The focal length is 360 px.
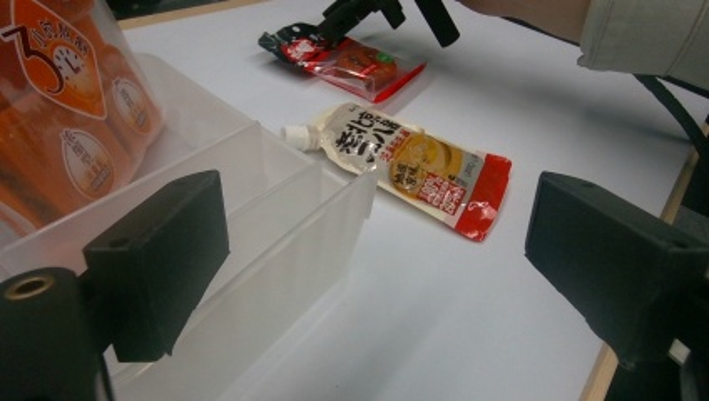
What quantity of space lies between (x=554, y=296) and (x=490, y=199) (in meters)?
0.07

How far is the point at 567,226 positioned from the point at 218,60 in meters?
0.37

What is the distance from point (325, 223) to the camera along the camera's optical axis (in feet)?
0.44

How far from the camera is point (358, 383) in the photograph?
17.1 centimetres

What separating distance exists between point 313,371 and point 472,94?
1.048ft

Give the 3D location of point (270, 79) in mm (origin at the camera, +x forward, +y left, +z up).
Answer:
(354, 81, 118)

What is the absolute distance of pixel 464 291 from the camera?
0.21 meters

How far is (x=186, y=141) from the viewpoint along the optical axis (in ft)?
0.90

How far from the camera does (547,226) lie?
0.09 m

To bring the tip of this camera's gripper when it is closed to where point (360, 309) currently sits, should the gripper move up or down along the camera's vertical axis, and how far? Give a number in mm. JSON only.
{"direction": "down", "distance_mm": 54}

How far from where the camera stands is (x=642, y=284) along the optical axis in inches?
2.65

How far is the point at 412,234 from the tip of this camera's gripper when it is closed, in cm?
13.2

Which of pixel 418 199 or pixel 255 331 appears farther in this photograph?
pixel 418 199

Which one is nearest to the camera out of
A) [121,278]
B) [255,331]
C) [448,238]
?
[121,278]

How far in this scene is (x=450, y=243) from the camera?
0.784 ft

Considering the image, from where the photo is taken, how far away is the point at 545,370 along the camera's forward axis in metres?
0.19

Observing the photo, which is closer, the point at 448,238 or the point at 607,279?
the point at 607,279

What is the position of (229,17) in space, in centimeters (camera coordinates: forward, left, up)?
(44.4, 15.2, 22.6)

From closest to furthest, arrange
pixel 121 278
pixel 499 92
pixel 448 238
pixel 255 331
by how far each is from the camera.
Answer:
pixel 121 278 → pixel 255 331 → pixel 448 238 → pixel 499 92

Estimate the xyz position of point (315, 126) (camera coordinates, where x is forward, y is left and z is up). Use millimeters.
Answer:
(278, 29, 57)

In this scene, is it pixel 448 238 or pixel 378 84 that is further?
pixel 378 84

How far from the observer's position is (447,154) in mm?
281

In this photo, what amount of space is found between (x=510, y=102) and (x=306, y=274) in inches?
12.66

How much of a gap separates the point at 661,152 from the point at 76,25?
474mm

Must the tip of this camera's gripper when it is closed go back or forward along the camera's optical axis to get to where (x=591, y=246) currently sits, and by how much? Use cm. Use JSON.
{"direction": "back", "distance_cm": 3.4}

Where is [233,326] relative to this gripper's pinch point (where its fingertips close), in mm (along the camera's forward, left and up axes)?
(11, 52, -37)

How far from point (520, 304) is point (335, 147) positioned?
0.16m
